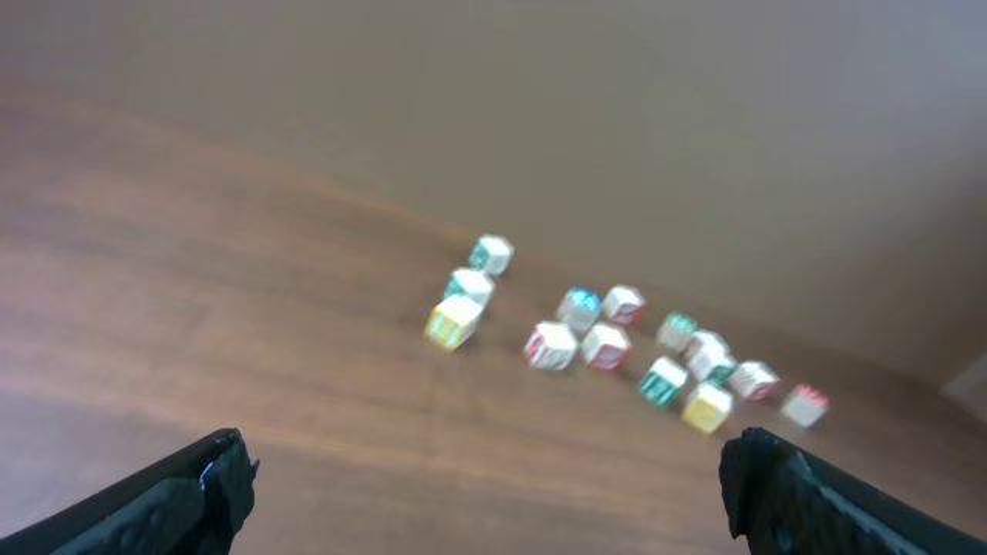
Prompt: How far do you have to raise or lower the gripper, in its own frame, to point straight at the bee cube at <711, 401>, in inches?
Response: Down: 9 inches.

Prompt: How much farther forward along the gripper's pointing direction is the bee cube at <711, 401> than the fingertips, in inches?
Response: Approximately 11 inches.

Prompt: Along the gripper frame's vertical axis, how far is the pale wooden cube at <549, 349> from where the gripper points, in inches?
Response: Down: 7 inches.

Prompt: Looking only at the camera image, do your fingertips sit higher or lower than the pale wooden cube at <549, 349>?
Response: Lower.

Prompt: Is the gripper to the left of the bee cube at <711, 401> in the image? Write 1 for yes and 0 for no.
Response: 1

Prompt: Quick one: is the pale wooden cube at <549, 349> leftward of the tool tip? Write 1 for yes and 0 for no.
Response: 0

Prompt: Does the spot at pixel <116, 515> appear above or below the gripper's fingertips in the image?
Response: Below.

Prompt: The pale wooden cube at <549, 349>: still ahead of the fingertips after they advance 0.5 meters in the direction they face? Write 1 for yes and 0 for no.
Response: 0

